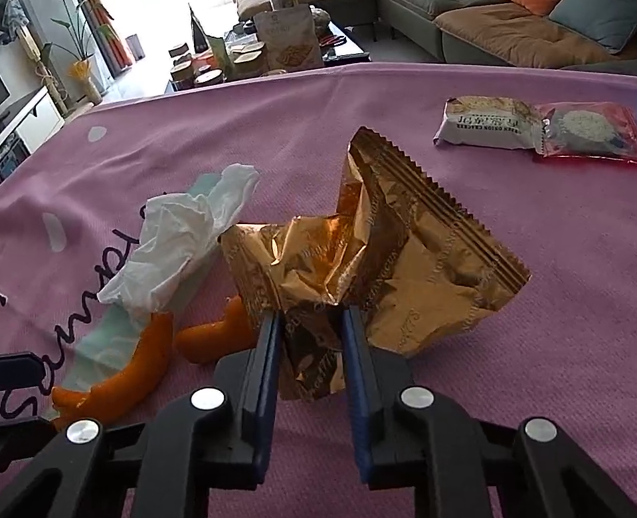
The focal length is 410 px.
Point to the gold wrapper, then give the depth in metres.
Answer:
(372,255), 0.132 metres

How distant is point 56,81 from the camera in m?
2.49

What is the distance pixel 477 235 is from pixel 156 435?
12.1 cm

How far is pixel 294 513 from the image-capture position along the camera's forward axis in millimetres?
115

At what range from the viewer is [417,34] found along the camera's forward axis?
1.62m

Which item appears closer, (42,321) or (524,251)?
(524,251)

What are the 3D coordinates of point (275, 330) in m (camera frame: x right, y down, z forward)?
(-0.012, 0.019, 0.110)

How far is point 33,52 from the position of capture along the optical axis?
219.6cm

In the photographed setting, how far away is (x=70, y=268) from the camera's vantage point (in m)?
0.22

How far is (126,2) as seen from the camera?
355.7 centimetres

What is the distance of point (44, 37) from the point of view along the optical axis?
2.30 meters

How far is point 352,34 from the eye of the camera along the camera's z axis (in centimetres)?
211.8

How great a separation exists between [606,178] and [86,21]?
3.68m

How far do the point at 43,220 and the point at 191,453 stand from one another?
26.5 cm

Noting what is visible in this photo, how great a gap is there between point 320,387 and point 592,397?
0.10 metres

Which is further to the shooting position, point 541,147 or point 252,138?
point 252,138

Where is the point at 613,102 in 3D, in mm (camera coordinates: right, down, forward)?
(199, -99, 206)

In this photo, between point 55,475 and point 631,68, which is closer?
point 55,475
